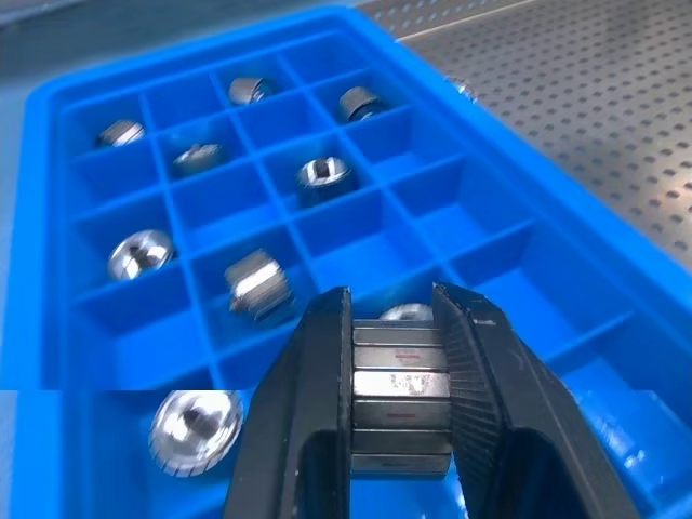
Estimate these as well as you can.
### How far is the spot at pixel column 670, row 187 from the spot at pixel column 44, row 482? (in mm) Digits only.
337

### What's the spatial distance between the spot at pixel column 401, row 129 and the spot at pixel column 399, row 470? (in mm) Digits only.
220

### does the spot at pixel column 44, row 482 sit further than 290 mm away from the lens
no

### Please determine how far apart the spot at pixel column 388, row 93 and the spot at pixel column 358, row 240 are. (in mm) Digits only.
111

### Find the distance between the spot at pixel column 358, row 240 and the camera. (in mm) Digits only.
231

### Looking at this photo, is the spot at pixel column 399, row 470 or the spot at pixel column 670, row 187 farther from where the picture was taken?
spot at pixel column 670, row 187

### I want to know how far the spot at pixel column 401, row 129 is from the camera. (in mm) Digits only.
263

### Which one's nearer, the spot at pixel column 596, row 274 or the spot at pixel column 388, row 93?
spot at pixel column 596, row 274

